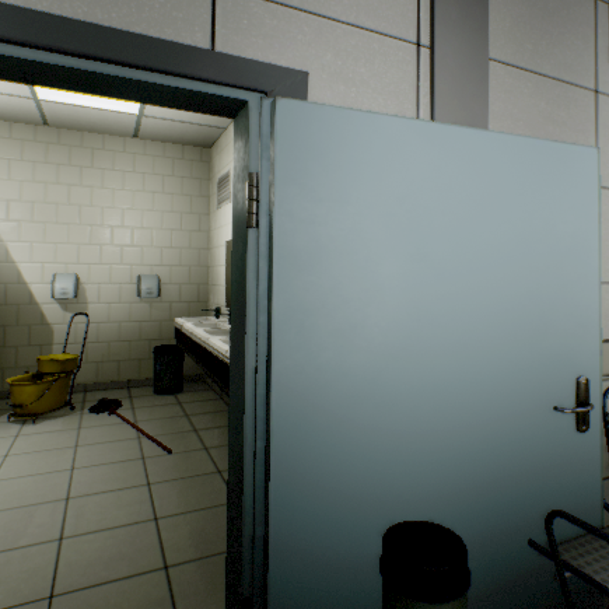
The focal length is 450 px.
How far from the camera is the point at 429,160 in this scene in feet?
5.11

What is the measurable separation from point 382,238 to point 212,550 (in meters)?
2.02

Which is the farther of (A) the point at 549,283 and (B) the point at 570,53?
(B) the point at 570,53

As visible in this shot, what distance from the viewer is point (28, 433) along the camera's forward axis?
173 inches

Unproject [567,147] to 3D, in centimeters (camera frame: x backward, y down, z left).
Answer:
(-176, -65, -110)

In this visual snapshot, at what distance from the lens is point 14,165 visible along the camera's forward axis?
17.7 ft

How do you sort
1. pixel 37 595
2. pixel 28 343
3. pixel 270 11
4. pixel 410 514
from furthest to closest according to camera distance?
pixel 28 343
pixel 37 595
pixel 410 514
pixel 270 11

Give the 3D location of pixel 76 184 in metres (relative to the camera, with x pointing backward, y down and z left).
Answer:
(-5.67, -1.55, 2.88)

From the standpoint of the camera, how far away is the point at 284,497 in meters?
1.47

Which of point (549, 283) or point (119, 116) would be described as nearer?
point (549, 283)

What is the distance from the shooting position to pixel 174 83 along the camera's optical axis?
1.34 metres

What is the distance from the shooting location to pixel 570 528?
73.5 inches

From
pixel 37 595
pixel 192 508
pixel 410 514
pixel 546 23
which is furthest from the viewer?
pixel 192 508

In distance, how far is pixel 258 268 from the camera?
146 cm

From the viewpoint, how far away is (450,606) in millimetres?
1380

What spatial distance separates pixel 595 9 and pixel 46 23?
8.19 ft

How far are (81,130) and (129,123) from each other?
78 cm

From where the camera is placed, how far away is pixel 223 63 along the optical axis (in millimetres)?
1370

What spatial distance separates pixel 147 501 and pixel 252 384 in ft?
6.83

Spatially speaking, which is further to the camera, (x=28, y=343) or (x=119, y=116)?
(x=28, y=343)

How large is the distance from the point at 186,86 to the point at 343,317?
2.91ft

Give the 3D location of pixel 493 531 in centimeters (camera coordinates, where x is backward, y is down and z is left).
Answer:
(-174, 84, -71)

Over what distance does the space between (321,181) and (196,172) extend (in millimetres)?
5260
